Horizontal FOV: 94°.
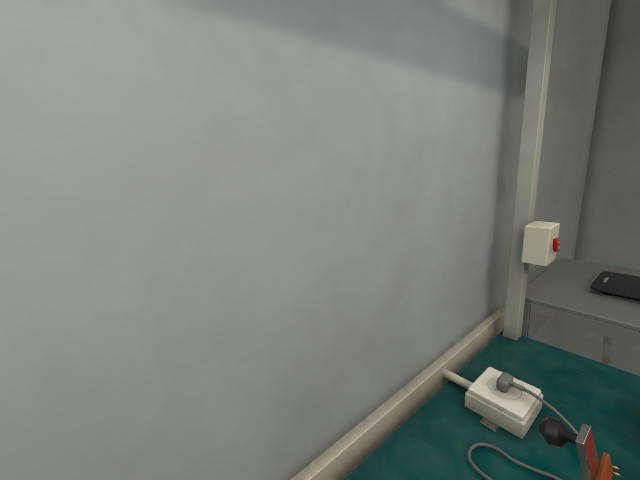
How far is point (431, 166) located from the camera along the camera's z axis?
48.9 cm

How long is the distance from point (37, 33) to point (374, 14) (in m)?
0.336

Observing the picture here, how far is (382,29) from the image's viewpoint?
1.232ft

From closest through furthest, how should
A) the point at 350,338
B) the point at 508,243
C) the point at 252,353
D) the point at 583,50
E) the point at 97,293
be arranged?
1. the point at 97,293
2. the point at 252,353
3. the point at 350,338
4. the point at 508,243
5. the point at 583,50

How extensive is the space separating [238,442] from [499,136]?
718 mm

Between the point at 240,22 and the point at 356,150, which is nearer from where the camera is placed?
the point at 240,22

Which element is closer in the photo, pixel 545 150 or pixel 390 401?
pixel 390 401

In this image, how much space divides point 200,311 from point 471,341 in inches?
23.80

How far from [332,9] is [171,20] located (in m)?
0.178

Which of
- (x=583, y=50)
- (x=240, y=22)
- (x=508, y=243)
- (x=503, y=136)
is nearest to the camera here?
(x=240, y=22)

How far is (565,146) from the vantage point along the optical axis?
93.6 centimetres

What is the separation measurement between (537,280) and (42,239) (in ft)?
3.568

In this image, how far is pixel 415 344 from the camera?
54.2 centimetres

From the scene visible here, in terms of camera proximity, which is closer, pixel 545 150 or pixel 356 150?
pixel 356 150

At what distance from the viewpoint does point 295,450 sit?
15.37 inches

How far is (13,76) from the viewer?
7.34 inches

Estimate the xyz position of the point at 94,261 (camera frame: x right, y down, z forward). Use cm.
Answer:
(-17.2, 1.6, 22.6)

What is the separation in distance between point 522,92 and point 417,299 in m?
0.545

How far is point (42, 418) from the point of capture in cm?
22.1

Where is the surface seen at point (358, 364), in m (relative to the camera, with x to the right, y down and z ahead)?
(0.058, 0.188, 0.446)

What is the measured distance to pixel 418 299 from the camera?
52.5 cm

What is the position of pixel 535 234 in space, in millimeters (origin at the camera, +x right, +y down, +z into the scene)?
(432, -11, 593)

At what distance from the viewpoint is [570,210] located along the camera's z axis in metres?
1.092
